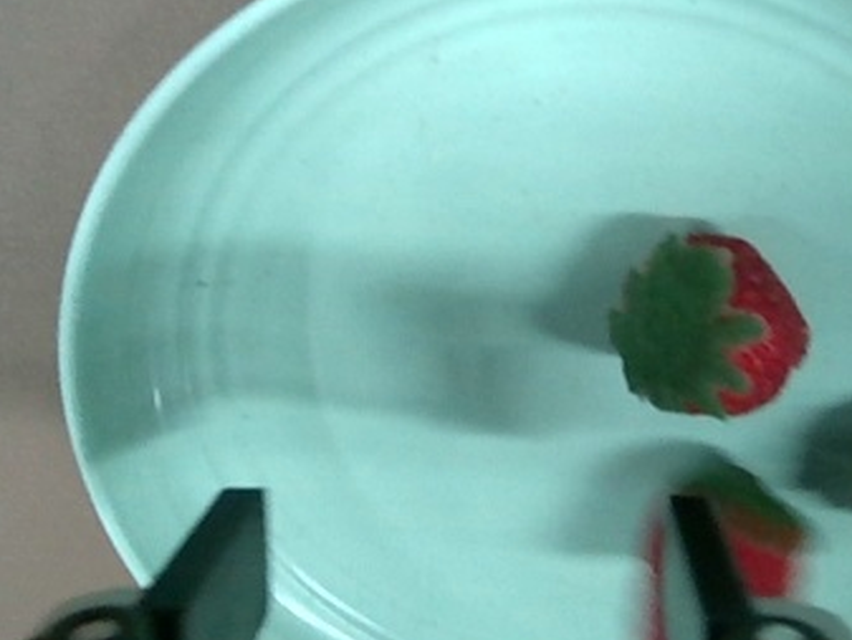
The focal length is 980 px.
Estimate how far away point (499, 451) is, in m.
0.204
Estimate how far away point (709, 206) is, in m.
0.177
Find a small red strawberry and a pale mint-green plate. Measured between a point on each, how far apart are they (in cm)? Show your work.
Small red strawberry: pixel (706, 325), depth ~ 16.4 cm
Pale mint-green plate: pixel (362, 228), depth ~ 18.4 cm
Offset across the image ~ 6.3 cm
Depth offset = 18.4 - 16.4 = 2.0 cm
Total distance = sqrt(offset across the image**2 + depth offset**2) = sqrt(6.3**2 + 2.0**2) = 6.6 cm
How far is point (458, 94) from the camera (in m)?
0.169
